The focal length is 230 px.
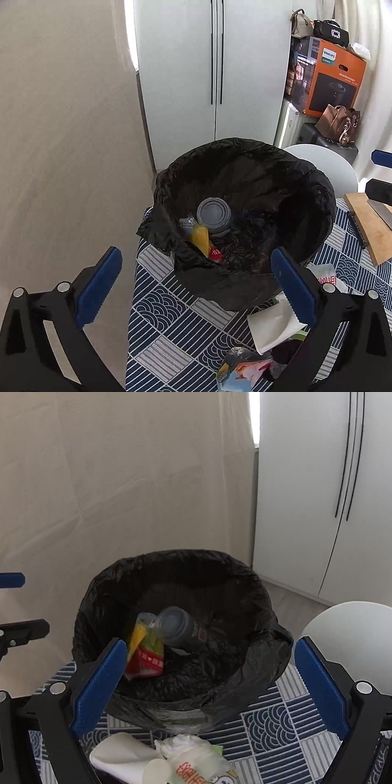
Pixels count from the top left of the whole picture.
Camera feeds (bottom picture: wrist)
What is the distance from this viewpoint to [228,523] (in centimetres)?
110.6

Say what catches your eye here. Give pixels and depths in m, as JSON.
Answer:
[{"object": "red packet", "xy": [148, 662], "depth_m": 0.358}, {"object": "blue patterned tablecloth", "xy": [288, 726], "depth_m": 0.296}, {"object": "yellow wrapper", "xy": [139, 633], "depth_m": 0.341}, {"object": "grey bottle", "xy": [178, 623], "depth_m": 0.351}, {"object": "white round stool", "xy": [382, 650], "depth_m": 0.358}, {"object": "printed wrapper", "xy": [204, 775], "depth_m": 0.185}]

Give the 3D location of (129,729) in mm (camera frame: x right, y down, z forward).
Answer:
(-110, 230, 318)

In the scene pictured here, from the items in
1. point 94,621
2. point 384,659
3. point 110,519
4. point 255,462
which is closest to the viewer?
point 94,621

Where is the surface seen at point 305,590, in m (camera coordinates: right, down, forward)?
(0.715, 0.023, 1.407)

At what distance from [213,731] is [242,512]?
1108mm

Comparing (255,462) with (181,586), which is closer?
(181,586)

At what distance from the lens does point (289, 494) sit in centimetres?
109.7

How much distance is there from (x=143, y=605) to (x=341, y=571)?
1.20 m

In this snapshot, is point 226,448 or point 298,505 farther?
point 298,505

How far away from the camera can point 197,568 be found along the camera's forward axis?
35.4cm

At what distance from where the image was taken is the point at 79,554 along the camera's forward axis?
0.55 meters

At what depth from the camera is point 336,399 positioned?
617 mm

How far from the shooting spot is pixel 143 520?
0.69 meters

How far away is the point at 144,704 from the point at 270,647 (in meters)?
0.12

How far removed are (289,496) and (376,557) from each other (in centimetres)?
58.4

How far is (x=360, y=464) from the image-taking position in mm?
749

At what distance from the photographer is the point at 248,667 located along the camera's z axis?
18.8cm
